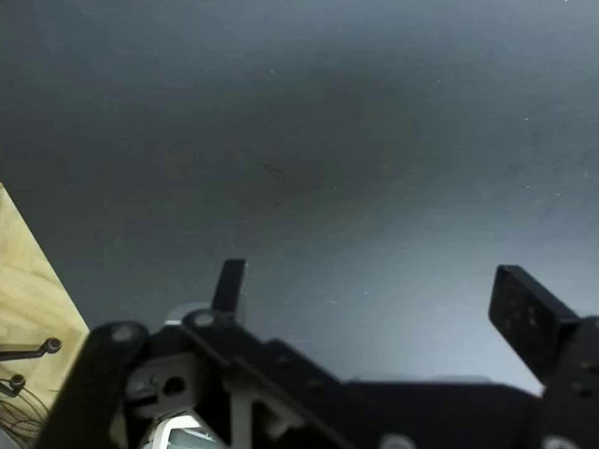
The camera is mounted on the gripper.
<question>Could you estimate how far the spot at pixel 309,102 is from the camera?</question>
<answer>42.5 cm</answer>
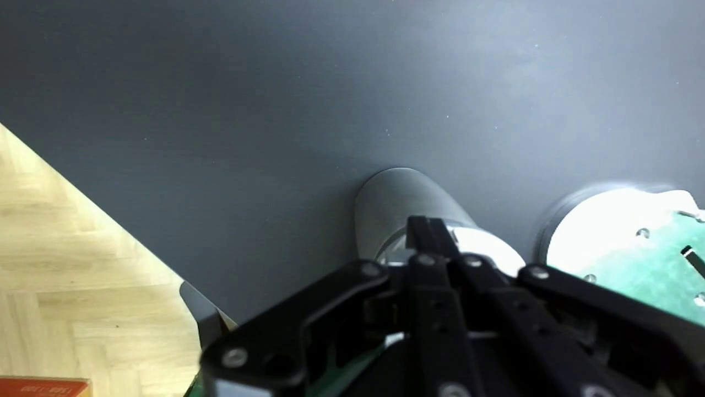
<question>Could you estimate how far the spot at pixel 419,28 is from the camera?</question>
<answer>40.0 cm</answer>
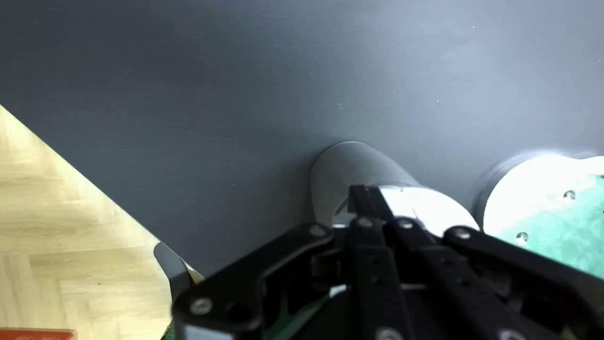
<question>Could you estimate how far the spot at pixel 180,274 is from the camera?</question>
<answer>122.1 cm</answer>
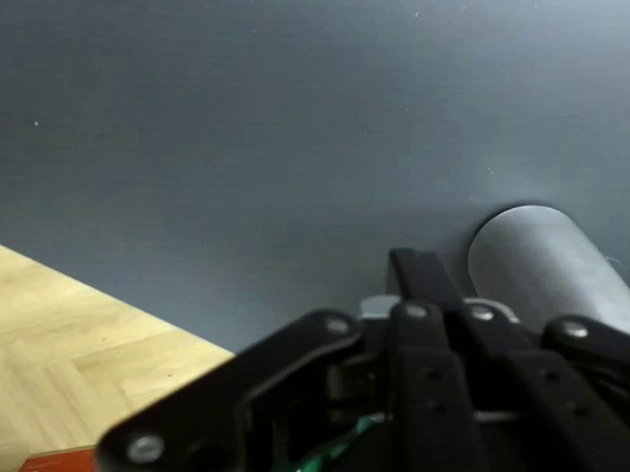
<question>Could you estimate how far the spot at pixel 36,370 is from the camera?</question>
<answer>152.0 cm</answer>
